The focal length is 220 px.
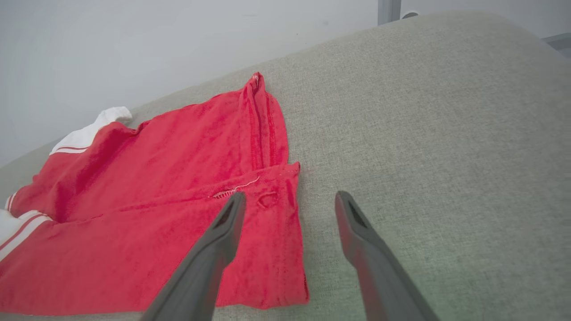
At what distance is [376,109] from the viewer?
0.217m

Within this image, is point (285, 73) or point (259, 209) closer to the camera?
point (259, 209)

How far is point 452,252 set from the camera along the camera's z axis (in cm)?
13.7

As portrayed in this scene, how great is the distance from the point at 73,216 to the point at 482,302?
38.8cm

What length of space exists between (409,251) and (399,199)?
0.121 ft

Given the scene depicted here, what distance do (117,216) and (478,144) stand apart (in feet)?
1.113

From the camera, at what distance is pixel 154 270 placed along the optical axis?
0.602ft

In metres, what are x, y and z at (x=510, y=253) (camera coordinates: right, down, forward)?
(0.138, 0.057, 0.129)

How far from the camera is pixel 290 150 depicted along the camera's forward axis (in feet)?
0.710

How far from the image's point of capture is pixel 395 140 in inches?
7.53

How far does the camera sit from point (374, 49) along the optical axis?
0.281 metres

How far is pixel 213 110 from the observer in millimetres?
268

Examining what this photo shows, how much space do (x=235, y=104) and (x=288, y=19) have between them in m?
0.299

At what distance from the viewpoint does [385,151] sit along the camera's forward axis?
0.188m

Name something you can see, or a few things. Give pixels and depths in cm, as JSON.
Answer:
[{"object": "pale wall", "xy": [133, 44], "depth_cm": 46.0}, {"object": "garment", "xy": [156, 187], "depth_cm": 23.5}]

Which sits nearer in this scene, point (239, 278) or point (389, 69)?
point (239, 278)

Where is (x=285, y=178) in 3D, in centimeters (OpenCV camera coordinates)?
(0.1, 1.5, 18.6)

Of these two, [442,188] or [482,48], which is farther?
[482,48]
